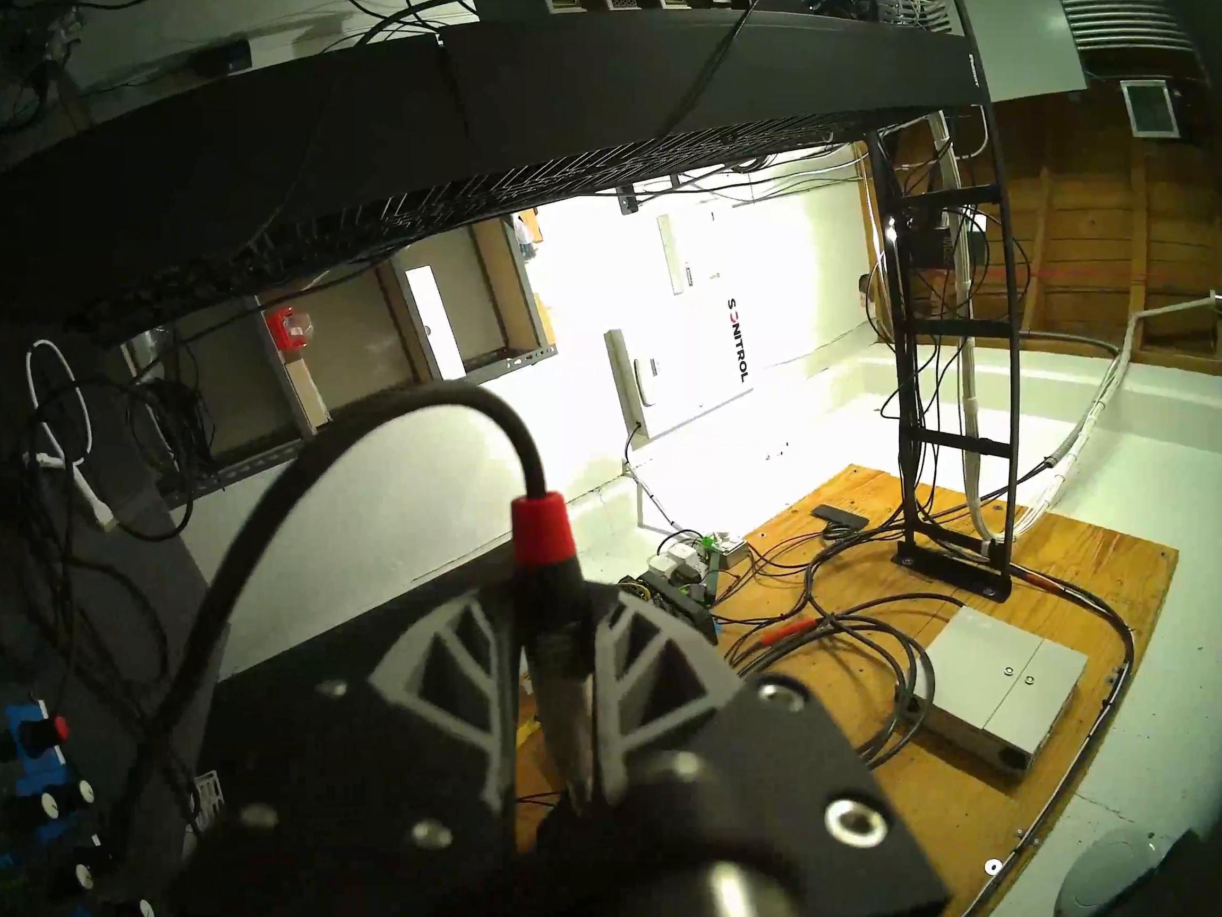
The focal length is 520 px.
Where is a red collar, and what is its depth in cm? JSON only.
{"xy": [540, 534], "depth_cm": 11.2}
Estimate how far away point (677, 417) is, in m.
2.175
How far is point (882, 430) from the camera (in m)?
2.258
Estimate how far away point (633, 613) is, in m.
0.102
